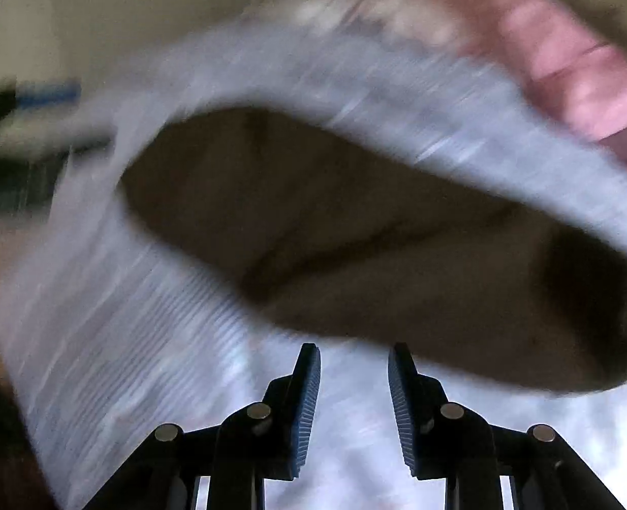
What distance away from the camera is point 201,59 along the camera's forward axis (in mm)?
560

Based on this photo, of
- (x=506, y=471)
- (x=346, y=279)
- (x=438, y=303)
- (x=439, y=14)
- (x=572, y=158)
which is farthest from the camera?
(x=439, y=14)

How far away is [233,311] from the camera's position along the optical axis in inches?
9.91

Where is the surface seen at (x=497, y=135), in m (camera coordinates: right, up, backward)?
(0.243, 0.168, -0.350)

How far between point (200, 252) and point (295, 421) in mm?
230

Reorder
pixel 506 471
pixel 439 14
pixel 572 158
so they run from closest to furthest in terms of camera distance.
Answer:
pixel 506 471 → pixel 572 158 → pixel 439 14

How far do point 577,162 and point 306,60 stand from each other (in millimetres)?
483

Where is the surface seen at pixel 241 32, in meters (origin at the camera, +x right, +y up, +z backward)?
(-0.211, 0.581, -0.659)

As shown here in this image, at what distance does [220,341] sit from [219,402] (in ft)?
0.163

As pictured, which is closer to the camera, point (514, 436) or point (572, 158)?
point (514, 436)

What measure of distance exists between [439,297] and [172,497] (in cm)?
19.8

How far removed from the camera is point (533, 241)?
0.669 ft

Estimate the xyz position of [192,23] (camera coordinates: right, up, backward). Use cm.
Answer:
(-64.8, 115.2, -116.6)

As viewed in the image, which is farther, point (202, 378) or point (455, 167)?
point (455, 167)

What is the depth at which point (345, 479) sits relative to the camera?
0.179 meters

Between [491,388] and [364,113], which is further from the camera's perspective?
[364,113]

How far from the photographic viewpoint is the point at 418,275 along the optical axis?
0.218 metres

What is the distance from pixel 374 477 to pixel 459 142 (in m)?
0.392

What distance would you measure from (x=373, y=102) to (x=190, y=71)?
385 mm

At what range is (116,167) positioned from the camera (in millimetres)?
381

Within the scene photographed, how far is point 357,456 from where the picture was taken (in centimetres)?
18.7

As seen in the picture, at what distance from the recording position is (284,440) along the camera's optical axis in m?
0.067

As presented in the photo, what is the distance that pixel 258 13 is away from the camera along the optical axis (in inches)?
27.54
